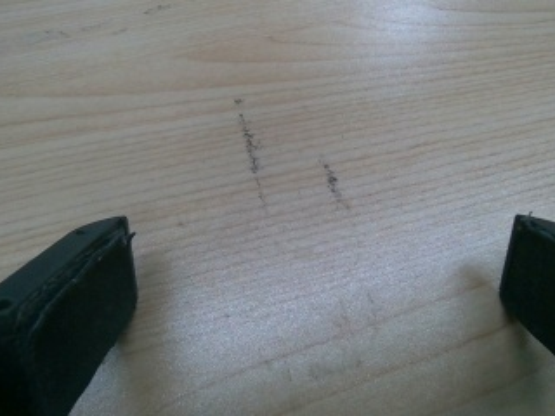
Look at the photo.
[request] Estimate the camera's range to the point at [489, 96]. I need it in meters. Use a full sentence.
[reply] From the viewpoint of this photo, the point at [489, 96] is 0.13 m away.
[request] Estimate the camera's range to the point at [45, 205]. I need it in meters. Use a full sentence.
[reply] From the viewpoint of this photo, the point at [45, 205] is 0.11 m away.
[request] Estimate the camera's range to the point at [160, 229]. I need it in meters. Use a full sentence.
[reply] From the viewpoint of this photo, the point at [160, 229] is 0.11 m away.
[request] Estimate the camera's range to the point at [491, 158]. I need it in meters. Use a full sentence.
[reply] From the viewpoint of this photo, the point at [491, 158] is 0.11 m away.
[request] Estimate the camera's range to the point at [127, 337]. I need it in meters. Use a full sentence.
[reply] From the viewpoint of this photo, the point at [127, 337] is 0.09 m away.
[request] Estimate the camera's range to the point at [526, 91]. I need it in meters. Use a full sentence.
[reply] From the viewpoint of this photo, the point at [526, 91] is 0.13 m away.
